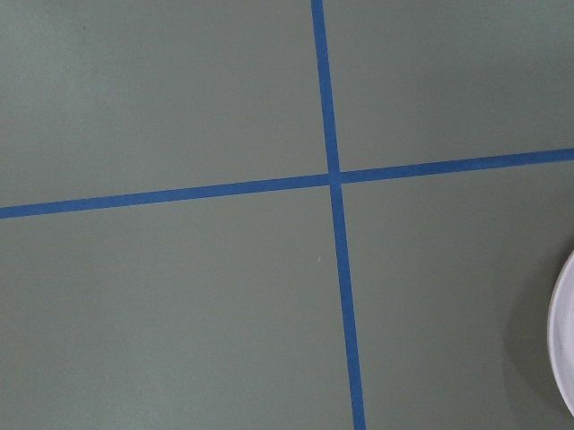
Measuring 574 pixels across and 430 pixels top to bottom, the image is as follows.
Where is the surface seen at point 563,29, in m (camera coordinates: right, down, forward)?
(0.228, -0.156, 0.342)

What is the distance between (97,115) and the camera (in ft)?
1.21

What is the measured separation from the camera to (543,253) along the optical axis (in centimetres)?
34.2

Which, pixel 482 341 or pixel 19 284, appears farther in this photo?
pixel 19 284

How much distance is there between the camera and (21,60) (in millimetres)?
373

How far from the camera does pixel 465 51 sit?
13.67 inches

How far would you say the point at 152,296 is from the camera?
36.3 centimetres

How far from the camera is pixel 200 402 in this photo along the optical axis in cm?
36.0

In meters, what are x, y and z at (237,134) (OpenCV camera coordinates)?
(-0.043, -0.071, 0.359)

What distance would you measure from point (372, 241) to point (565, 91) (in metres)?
0.20

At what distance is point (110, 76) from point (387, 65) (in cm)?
24.1

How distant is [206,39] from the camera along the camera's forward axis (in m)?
0.36

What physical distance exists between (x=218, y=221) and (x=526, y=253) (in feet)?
0.85

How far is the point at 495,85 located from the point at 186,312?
323 mm

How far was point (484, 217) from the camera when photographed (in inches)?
13.59

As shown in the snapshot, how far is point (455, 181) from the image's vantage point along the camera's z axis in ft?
1.14

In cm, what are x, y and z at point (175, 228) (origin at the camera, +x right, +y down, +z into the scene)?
(-9.7, 1.0, 36.2)

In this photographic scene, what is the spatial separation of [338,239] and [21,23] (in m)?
0.34

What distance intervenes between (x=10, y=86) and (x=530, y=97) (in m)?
0.45
